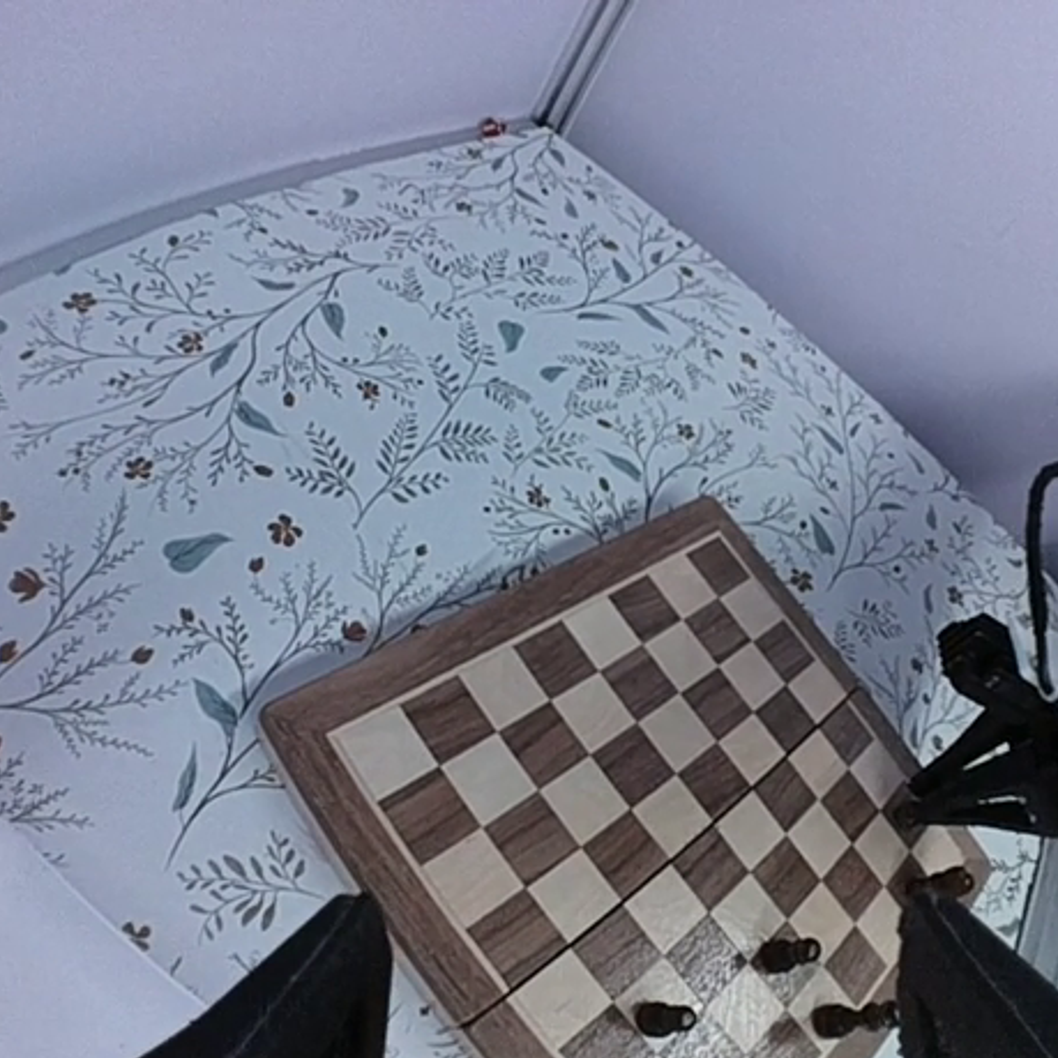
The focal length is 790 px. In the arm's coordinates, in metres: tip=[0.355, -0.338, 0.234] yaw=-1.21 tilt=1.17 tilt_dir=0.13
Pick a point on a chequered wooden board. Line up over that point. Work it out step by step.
Chequered wooden board: pixel (630, 750)
Where the gripper would land: (367, 1005)
Offset right in the image ≈ 0.098 m
Offset up in the image ≈ 0.122 m
Image right, in the arm's axes = (cos(yaw), sin(yaw)) = (cos(-1.21), sin(-1.21)) = (0.353, -0.936)
Image up, in the arm's axes = (-sin(yaw), cos(yaw)) = (0.936, 0.353)
Move = offset right × image right + offset up × image up = 0.098 × (0.353, -0.936) + 0.122 × (0.936, 0.353) = (0.149, -0.049) m
Goal = tip + move = (0.355, -0.338) + (0.149, -0.049) = (0.504, -0.387) m
Length of the move = √(0.149² + (-0.049)²) = 0.157 m
Already lined up (within 0.02 m)? 0.157 ≥ 0.02, so no
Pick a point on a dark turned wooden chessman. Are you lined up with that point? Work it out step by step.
Dark turned wooden chessman: pixel (660, 1019)
Where the gripper would land: (367, 1005)
Offset right in the image ≈ 0.106 m
Offset up in the image ≈ 0.002 m
Image right, in the arm's axes = (cos(yaw), sin(yaw)) = (cos(-1.21), sin(-1.21)) = (0.353, -0.936)
Image up, in the arm's axes = (-sin(yaw), cos(yaw)) = (0.936, 0.353)
Move = offset right × image right + offset up × image up = 0.106 × (0.353, -0.936) + 0.002 × (0.936, 0.353) = (0.039, -0.099) m
Goal = tip + move = (0.355, -0.338) + (0.039, -0.099) = (0.394, -0.437) m
Length of the move = √(0.039² + (-0.099)²) = 0.106 m
Lined up (within 0.02 m)? 0.106 ≥ 0.02, so no
